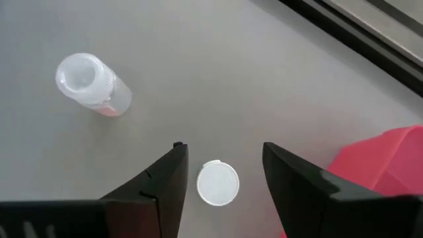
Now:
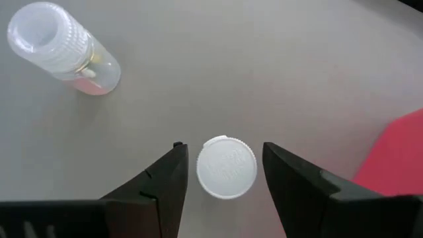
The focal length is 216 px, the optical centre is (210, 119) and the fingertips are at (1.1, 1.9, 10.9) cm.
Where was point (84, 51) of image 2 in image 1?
[111, 89]
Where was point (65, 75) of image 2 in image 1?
[93, 106]
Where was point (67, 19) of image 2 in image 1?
[101, 67]
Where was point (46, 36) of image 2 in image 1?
[84, 79]
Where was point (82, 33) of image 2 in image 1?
[110, 76]
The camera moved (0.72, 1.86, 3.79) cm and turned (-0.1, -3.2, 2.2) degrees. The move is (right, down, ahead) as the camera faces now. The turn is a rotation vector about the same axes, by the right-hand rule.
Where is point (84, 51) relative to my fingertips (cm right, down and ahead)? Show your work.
Same point in image 1: (111, 89)
Lens distortion: small
Without the rotation = (111, 89) rotated by (0.1, 3.2, -2.2) degrees = (124, 93)
Parallax in y = 93 − 51 = 42 px
Pixels from centre = 93 − 119 = -26 px
Depth = (focal length × move down − pixels from centre × move ahead) ÷ parallax = (216 × 1.86 − (-26) × 3.79) ÷ 42 = (401.76 − (-98.54)) ÷ 42 = 500.3 ÷ 42 = 11.9 cm
Right of the camera = (x − centre x) × depth ÷ focal length = (84 − 210) × 11.9 ÷ 216 = -6.9 cm
Down from the camera = (y − centre y) × depth ÷ focal length = (51 − 119) × 11.9 ÷ 216 = -3.7 cm
From the fingertips = (right, down, depth) − fingertips = (-6.9, -3.7, 11.9) − (1.1, 1.9, 10.9) = (-8.0, -5.6, 1.0) cm
Between the fingers? no
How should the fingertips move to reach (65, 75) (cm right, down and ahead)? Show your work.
Same point in image 1: (93, 106)
Lens distortion: small
Without the rotation = (93, 106) rotated by (0.1, 3.2, -2.2) degrees = (108, 110)
Parallax in x = 108 − 65 = 43 px
Pixels from centre = 108 − 210 = -102 px
Depth = (focal length × move right − pixels from centre × move ahead) ÷ parallax = (216 × 0.72 − (-102) × 3.79) ÷ 43 = (155.52 − (-386.58)) ÷ 43 = 542.1 ÷ 43 = 12.6 cm
Right of the camera = (x − centre x) × depth ÷ focal length = (65 − 210) × 12.6 ÷ 216 = -8.5 cm
Down from the camera = (y − centre y) × depth ÷ focal length = (75 − 119) × 12.6 ÷ 216 = -2.6 cm
From the fingertips = (right, down, depth) − fingertips = (-8.5, -2.6, 12.6) − (1.1, 1.9, 10.9) = (-9.6, -4.5, 1.7) cm
Between the fingers? no
